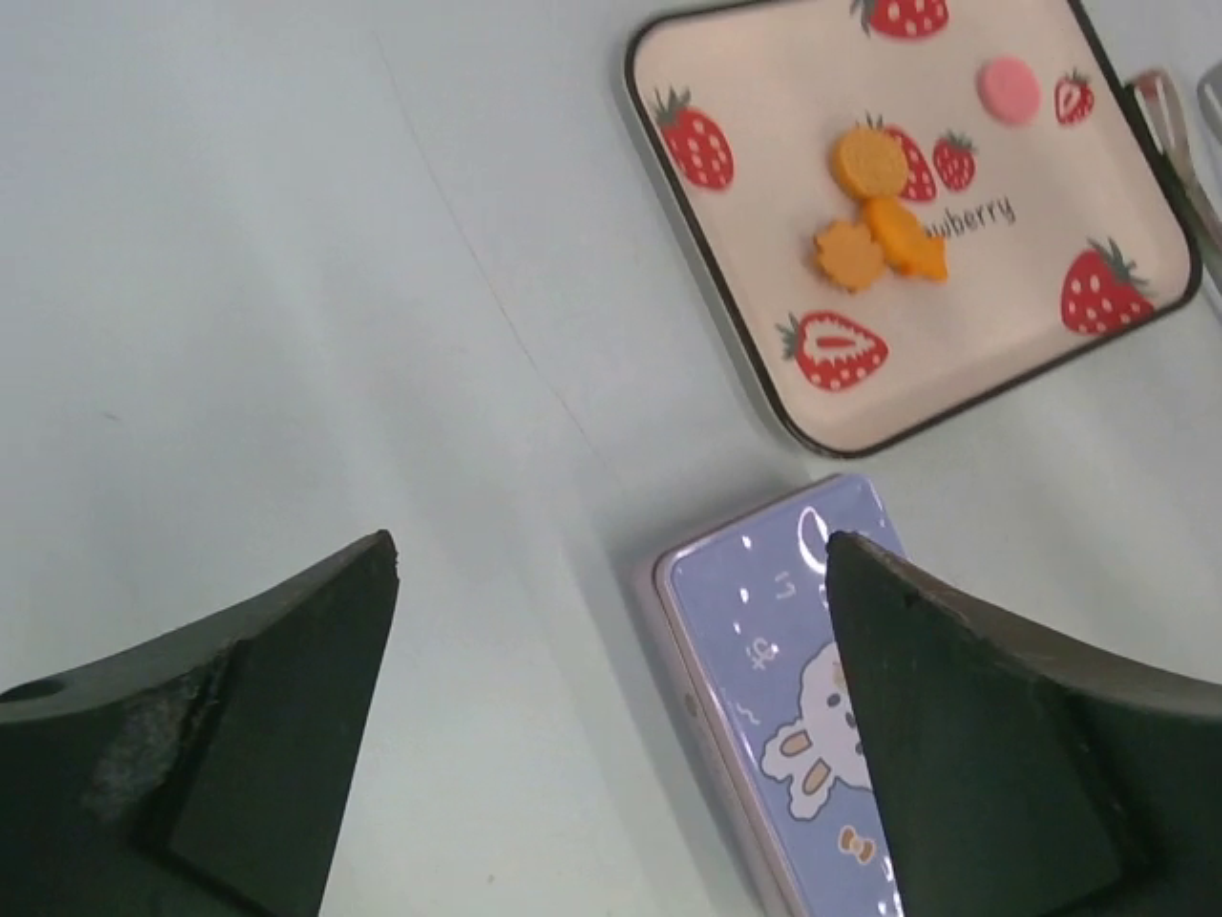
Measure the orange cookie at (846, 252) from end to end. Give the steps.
Real span ≈ 3.9 cm
Endpoints: (827, 228), (871, 283)
Span in the image = √((871 − 827)² + (283 − 228)²) = 70 px
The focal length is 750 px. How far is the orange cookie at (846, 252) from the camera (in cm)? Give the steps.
Depth = focal length × real span / span in the image = 750 × 3.9 / 70 = 41.8 cm
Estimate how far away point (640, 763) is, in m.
0.345
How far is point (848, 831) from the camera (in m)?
0.313
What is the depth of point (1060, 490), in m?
0.446
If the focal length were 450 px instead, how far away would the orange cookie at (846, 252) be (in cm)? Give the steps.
Depth = focal length × real span / span in the image = 450 × 3.9 / 70 = 25.1 cm
